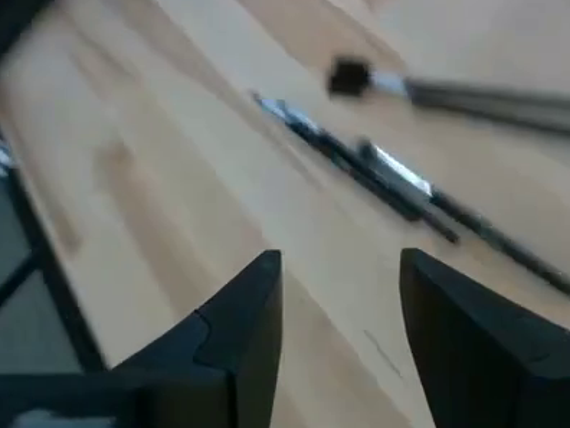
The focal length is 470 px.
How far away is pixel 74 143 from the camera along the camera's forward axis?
0.385 metres

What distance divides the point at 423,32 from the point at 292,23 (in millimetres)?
91

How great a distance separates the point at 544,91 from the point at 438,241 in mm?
93

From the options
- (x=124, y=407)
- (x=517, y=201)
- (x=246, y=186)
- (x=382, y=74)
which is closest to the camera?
(x=124, y=407)

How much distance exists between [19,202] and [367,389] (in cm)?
32.5

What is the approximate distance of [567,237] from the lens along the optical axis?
0.211 m

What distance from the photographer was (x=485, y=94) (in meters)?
0.241

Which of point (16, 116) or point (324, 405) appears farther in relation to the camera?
point (16, 116)

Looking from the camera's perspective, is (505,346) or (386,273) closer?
(505,346)

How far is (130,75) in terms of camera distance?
1.223 feet

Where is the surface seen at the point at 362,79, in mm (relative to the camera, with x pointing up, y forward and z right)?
(80, 274, 46)

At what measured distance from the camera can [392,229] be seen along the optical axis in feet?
0.818

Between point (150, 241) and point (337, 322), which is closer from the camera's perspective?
point (337, 322)

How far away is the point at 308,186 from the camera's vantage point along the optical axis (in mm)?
278

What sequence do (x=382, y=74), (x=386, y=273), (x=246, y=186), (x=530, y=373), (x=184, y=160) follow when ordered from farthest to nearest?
(x=184, y=160) → (x=246, y=186) → (x=382, y=74) → (x=386, y=273) → (x=530, y=373)

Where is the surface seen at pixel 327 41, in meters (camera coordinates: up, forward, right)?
(0.111, 0.294, 0.028)

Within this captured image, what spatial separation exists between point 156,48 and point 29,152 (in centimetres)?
14.9

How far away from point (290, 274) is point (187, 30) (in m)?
0.208

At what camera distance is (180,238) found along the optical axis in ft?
1.022

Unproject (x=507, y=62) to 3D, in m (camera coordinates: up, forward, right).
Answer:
(0.081, 0.240, 0.119)

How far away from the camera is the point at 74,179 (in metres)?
0.375

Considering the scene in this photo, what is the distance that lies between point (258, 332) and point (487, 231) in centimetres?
18.5

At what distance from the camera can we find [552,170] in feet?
0.720
